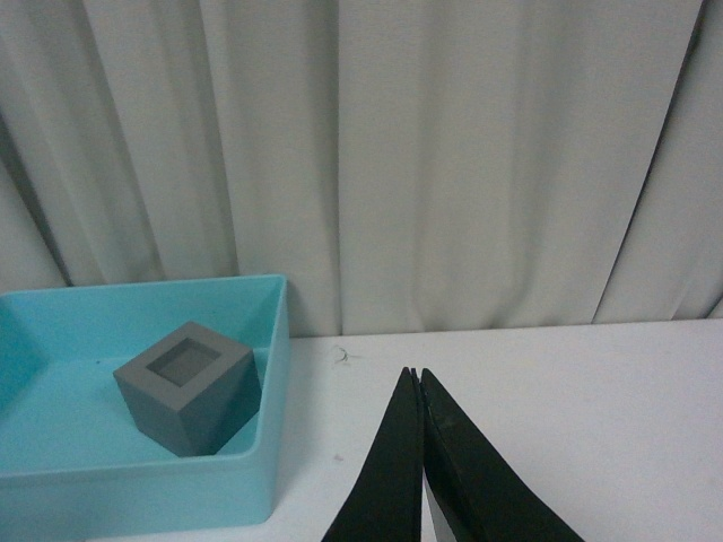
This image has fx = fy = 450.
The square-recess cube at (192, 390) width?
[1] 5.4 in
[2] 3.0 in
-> 1
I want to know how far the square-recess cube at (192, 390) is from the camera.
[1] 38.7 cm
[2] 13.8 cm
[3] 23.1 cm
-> 1
